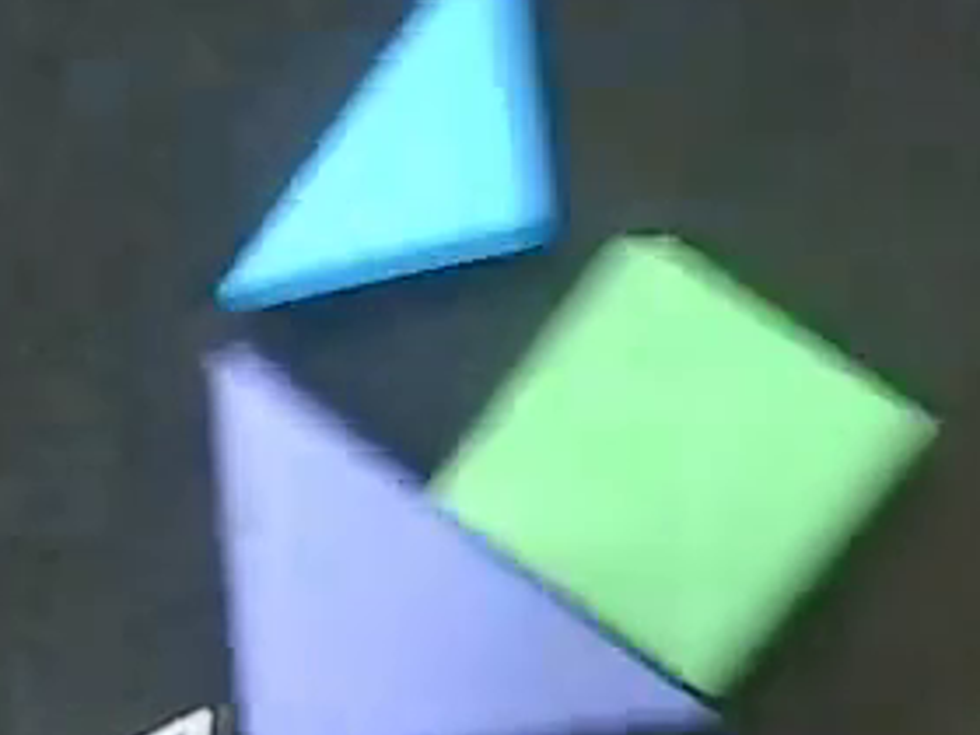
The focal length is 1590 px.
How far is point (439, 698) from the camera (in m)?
0.161
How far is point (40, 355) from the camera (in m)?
0.188
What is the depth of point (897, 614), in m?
0.163
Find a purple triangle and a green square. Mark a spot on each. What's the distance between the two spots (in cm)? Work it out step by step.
Purple triangle: pixel (365, 621), depth: about 16.4 cm
Green square: pixel (680, 446), depth: about 16.0 cm
Difference in the image plane: about 3.6 cm
Depth difference = 16.4 - 16.0 = 0.4 cm
Total distance = sqrt(difference in the image plane^2 + depth difference^2) = sqrt(3.6^2 + 0.4^2) = 3.6 cm
